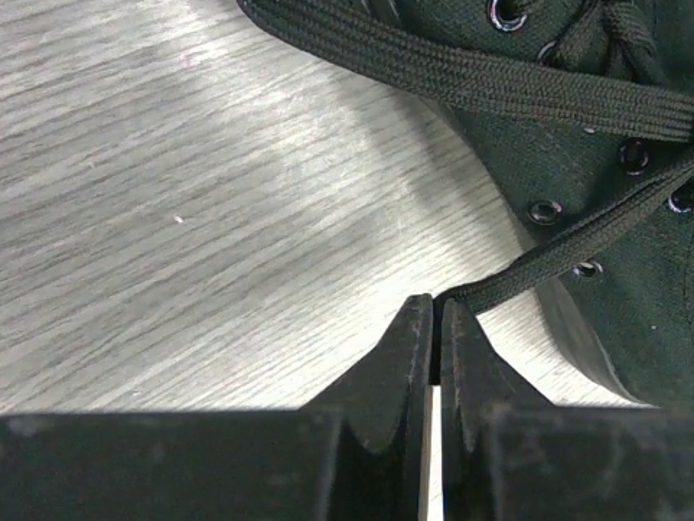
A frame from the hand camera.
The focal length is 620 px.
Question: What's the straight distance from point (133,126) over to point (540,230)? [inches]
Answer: 3.8

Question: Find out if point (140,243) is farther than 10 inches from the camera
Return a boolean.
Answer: false

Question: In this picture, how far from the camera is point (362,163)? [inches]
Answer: 6.3

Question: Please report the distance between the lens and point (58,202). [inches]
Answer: 5.3

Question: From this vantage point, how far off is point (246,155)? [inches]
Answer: 5.8

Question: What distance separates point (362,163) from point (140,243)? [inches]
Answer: 2.2

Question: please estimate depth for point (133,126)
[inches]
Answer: 5.3

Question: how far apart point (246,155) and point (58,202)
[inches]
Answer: 1.5

